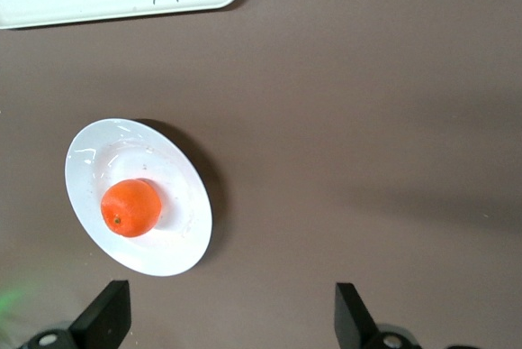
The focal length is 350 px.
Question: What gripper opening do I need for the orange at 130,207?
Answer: 73 mm

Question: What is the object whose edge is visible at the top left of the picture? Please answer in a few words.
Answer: A white, tray-like object, partly out of view

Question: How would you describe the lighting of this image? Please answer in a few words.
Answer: Moderately lit, with soft shadows

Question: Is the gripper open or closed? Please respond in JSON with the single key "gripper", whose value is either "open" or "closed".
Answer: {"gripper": "open"}

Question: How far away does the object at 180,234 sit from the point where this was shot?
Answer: 467 mm

